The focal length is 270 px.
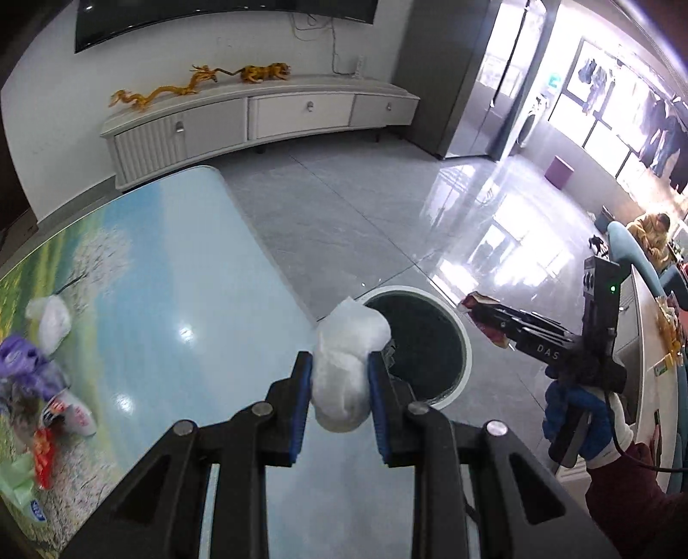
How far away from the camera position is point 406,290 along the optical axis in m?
0.508

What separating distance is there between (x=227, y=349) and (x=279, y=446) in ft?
0.463

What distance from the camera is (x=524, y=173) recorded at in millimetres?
2147

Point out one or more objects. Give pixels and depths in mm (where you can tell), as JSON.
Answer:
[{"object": "white TV cabinet", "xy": [258, 116], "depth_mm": 972}, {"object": "round white trash bin", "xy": [462, 336], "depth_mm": 463}, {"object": "red wrapper", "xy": [43, 456]}, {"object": "crumpled white plastic bag", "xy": [346, 366], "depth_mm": 107}, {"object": "table", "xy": [172, 310], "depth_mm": 195}]

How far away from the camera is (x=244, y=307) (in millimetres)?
210

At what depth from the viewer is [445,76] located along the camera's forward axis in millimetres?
1186

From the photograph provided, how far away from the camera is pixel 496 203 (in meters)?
1.450

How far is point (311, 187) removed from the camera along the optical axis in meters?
1.111

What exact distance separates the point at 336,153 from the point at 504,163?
1.944 metres

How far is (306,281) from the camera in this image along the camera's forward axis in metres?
0.812

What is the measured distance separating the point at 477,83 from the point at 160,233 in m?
1.835

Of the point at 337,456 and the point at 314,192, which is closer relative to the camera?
the point at 337,456

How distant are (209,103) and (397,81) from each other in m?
1.420

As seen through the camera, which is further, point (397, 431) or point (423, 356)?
point (423, 356)

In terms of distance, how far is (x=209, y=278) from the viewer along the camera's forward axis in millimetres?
219

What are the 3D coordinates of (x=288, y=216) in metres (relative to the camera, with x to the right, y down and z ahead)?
(-0.199, -0.279, 0.969)

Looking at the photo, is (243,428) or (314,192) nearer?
(243,428)

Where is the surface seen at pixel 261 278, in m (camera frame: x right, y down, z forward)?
(-0.071, -0.010, 0.229)
